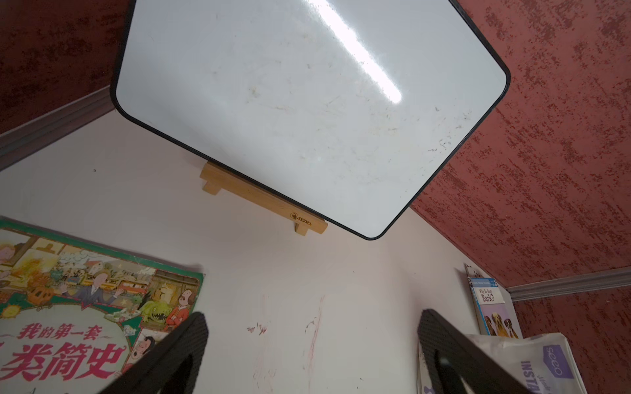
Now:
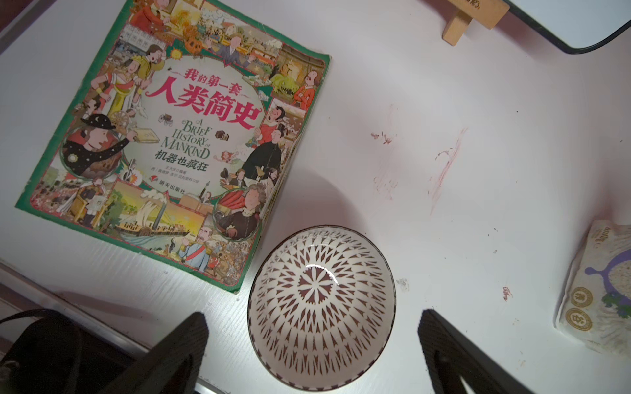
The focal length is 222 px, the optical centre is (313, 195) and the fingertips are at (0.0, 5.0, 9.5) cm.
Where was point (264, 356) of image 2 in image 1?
out of view
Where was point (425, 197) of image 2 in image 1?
[302, 374]
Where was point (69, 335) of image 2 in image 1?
out of view
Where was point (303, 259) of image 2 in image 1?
out of view
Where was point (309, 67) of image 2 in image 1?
[184, 287]
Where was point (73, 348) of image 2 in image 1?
out of view
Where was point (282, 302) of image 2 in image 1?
out of view
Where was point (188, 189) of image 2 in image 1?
out of view
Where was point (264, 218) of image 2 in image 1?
out of view
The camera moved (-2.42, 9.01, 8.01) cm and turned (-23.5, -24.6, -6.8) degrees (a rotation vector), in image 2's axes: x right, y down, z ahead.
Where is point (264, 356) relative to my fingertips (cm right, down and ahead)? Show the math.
In image 1: out of view, so can't triangulate
Estimated depth ≈ 15.9 cm
Right of the camera ≈ -3.5 cm
Down from the camera ≈ 10.8 cm
Offset = (right, down, depth) - fingertips = (-3.5, 10.8, 15.9) - (0.0, 5.0, 9.5) = (-3.5, 5.8, 6.4) cm
Between the fingers? no
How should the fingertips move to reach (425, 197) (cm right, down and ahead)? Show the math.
In image 1: (302, 374)
Lens distortion: small, but non-square pixels can throw off triangulation
Estimated depth ≈ 25.4 cm
Right of the camera = (x - centre x) · depth / focal length = (425 - 313) · 25.4 / 222 = 12.8 cm
Down from the camera = (y - centre y) · depth / focal length = (197 - 195) · 25.4 / 222 = 0.2 cm
Offset = (right, down, depth) - fingertips = (12.8, 0.2, 25.4) - (0.0, 5.0, 9.5) = (12.8, -4.8, 15.9) cm
Between the fingers? no
